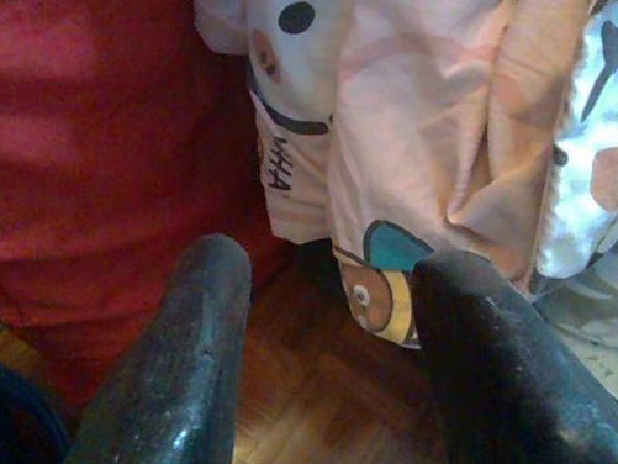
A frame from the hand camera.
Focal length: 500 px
From the camera's point of view, how much farther is the surface at x=38, y=294 than the surface at x=479, y=270? Give it in cm. Answer in JSON.
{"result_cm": 26.9}
Let me know the depth of the surface at x=433, y=41. Give it in cm. Answer in JSON.
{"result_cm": 22.1}
The surface at x=82, y=195 closer than 20cm to the lens? Answer in JSON.
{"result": false}
Under 80cm from the camera, the surface at x=609, y=357? Answer in JSON.
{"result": true}
the depth at the surface at x=14, y=242? Give it in cm. Answer in JSON.
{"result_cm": 31.6}
Say the depth of the surface at x=173, y=194. Give it in cm. Answer in JSON.
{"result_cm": 39.1}
How far is it from the surface at x=479, y=270 over to the surface at x=82, y=195? Give it in cm. Answer in JSON.
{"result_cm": 30.2}
